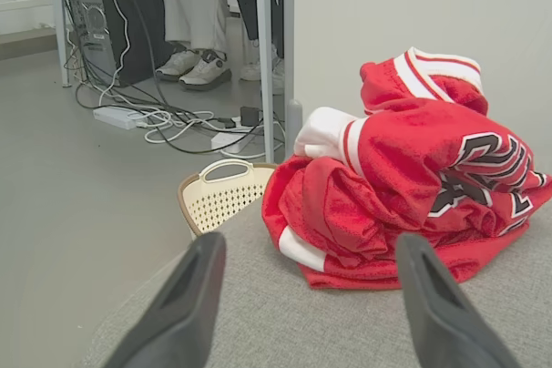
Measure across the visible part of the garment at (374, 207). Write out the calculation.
True size ≈ 15.5 cm
Opposite edges: (301, 269), (486, 113)
Apparent size = √((486 − 301)² + (269 − 113)²) = 242 px
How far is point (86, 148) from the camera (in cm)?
150.3
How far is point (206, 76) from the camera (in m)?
1.92
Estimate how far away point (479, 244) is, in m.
0.31
